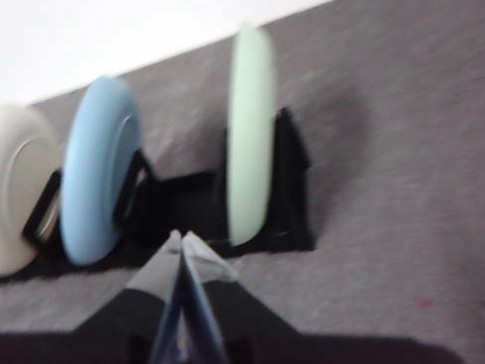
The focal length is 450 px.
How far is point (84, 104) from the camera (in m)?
0.384
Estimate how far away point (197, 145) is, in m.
0.590
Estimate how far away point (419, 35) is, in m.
0.541
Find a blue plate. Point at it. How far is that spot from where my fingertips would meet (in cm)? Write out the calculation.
Where the fingertips would meet: at (182, 247), depth ≈ 13.4 cm
Blue plate: at (103, 142), depth ≈ 38.6 cm
Forward = object depth − fingertip depth = 38.6 − 13.4 = 25.2 cm
Right of the fingertips ≈ -6.9 cm
Down from the fingertips ≈ -4.2 cm
Straight-line distance = √(forward² + right² + down²) = √(25.2² + (-6.9)² + (-4.2)²) = 26.5 cm
